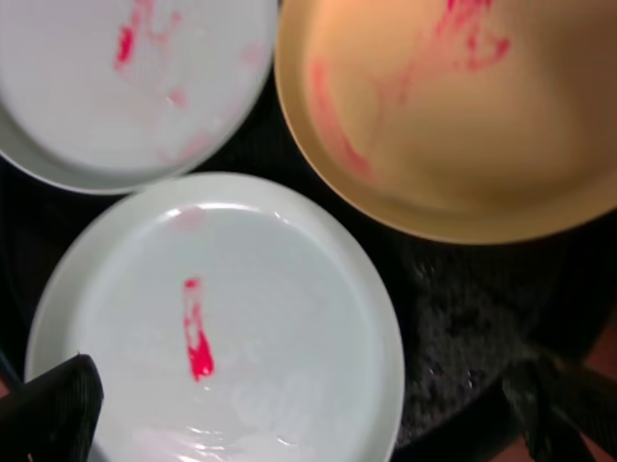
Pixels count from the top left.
[INFO] the yellow plate near (477,104) range from camera: 202 millimeters
[INFO] the surface at (307,44) camera depth: 215 millimeters
[INFO] the surface at (406,209) z distance from camera: 202 millimeters
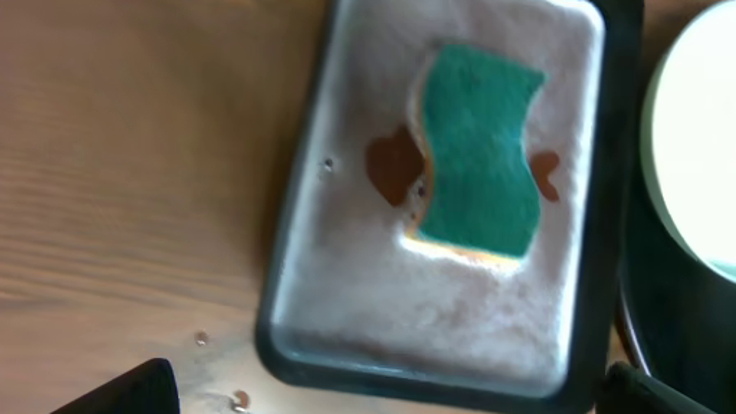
[INFO] the brown-red stain near (388,167) range from camera: 271 millimeters
[INFO] the surface at (72,164) camera depth: 257 millimeters
[INFO] the surface at (311,12) z distance from camera: 289 millimeters
